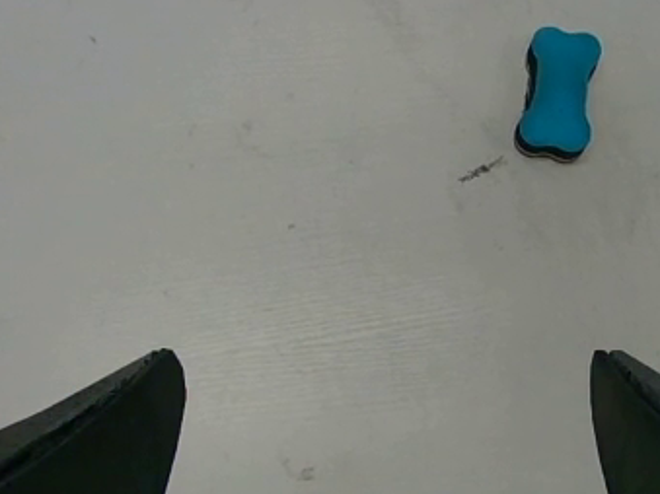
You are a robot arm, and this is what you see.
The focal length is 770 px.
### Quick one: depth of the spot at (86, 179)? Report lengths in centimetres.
Approximately 43.1 centimetres.

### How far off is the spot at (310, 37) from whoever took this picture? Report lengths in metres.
Approximately 0.444 metres.

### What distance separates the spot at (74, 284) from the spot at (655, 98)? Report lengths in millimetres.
Approximately 336 millimetres.

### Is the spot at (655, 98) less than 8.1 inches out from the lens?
No.

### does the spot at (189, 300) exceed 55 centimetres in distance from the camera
No.

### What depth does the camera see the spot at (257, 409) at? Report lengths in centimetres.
Approximately 39.5 centimetres.

